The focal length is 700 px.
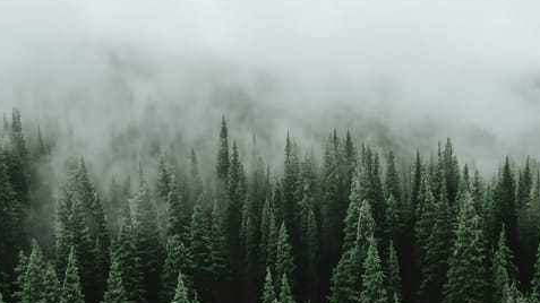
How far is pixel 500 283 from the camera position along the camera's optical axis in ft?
232

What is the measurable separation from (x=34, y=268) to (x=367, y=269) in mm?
34143

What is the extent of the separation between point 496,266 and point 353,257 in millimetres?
15078

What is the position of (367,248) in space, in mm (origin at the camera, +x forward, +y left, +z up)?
(79710, -11117, -11045)

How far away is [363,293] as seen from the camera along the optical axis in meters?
72.3

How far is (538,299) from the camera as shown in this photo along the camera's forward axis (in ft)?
246

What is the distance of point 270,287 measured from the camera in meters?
78.2

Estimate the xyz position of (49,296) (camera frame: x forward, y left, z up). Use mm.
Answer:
(69347, 21826, -14379)

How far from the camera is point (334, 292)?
7784cm

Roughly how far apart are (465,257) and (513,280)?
5.23m

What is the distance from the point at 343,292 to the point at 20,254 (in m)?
36.5

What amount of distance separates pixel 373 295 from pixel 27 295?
3511 centimetres

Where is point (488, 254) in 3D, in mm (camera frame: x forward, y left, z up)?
(79961, -25041, -11867)

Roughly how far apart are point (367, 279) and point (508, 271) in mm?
17435

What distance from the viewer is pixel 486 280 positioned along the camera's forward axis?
73011 millimetres

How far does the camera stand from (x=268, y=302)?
78470mm

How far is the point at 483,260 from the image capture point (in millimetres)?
77474

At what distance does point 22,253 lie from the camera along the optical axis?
78945mm
